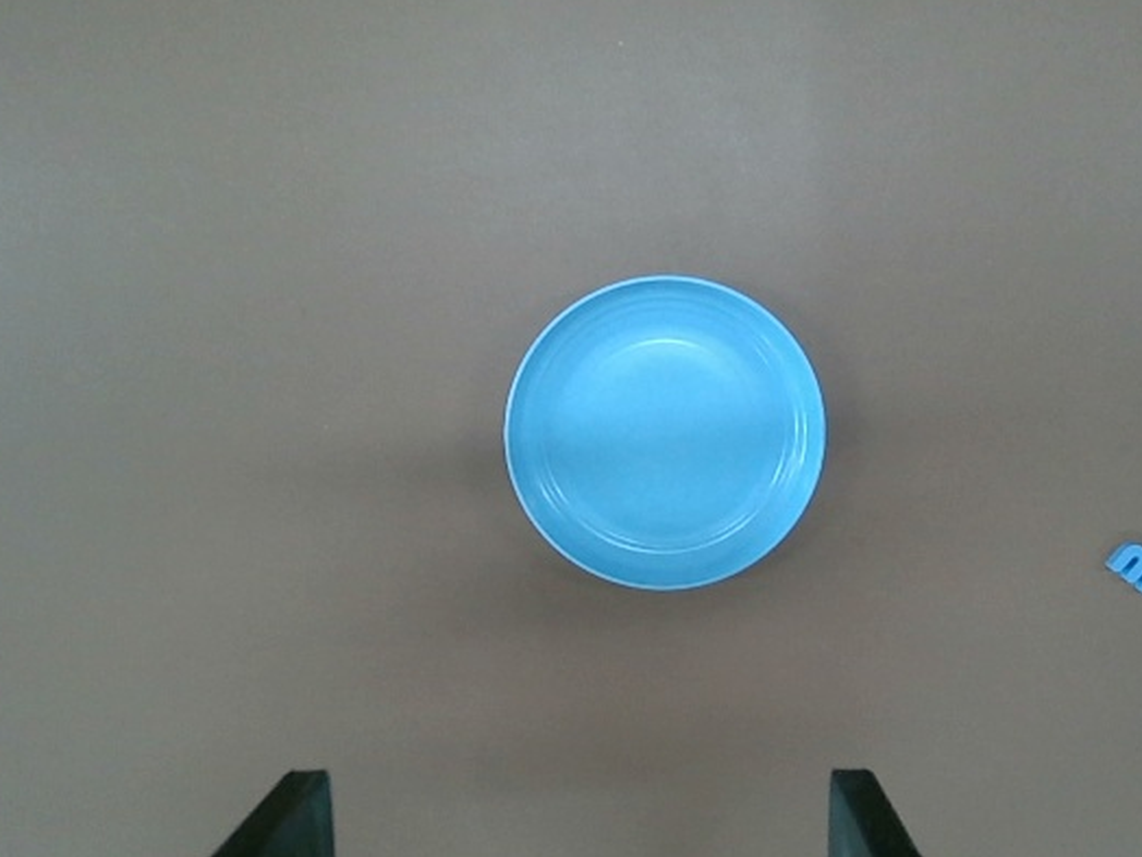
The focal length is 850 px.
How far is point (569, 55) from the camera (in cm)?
49.0
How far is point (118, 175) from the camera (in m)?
0.502
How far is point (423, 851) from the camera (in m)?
0.609
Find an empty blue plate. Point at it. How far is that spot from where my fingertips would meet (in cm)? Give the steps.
Where the fingertips would meet: pixel (583, 789), depth ≈ 16.4 cm
Empty blue plate: pixel (665, 432), depth ≈ 53.7 cm
Forward = object depth - fingertip depth = 53.7 - 16.4 = 37.3 cm
Right of the fingertips ≈ 2.9 cm
Down from the fingertips ≈ -8.6 cm
Straight-line distance = √(forward² + right² + down²) = √(37.3² + 2.9² + (-8.6)²) = 38.4 cm
